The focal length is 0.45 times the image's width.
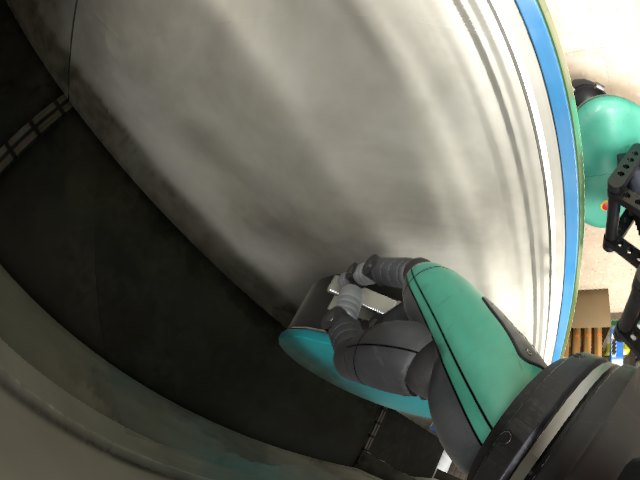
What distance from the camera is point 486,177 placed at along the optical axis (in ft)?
0.432

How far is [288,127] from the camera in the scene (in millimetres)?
171

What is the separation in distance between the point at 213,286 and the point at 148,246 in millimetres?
132

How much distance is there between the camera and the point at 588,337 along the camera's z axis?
3.548 ft

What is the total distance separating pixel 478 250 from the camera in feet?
0.564

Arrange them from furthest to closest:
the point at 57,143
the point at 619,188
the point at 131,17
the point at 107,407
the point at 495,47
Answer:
the point at 619,188
the point at 57,143
the point at 107,407
the point at 131,17
the point at 495,47

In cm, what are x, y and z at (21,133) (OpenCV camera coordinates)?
(-42.8, -15.3, 22.9)

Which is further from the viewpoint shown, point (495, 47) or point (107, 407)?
point (107, 407)

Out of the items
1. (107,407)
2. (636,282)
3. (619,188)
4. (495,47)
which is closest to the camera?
(495,47)

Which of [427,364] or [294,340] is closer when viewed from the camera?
[427,364]

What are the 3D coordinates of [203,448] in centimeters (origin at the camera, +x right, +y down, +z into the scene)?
(-13.5, 24.2, 25.2)

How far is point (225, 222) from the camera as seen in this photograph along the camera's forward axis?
1.038 ft

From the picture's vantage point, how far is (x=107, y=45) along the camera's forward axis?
0.169 metres

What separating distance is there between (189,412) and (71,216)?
0.358 metres

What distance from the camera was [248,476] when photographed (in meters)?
0.215

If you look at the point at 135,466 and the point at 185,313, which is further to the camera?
the point at 185,313

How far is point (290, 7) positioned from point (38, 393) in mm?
259

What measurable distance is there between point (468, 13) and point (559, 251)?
5.69 inches

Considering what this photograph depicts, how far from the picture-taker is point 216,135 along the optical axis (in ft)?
0.678

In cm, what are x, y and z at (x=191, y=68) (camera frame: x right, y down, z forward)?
(-9.0, -12.0, 16.2)

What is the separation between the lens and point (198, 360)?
16.95 inches

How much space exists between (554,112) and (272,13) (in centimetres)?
14.2
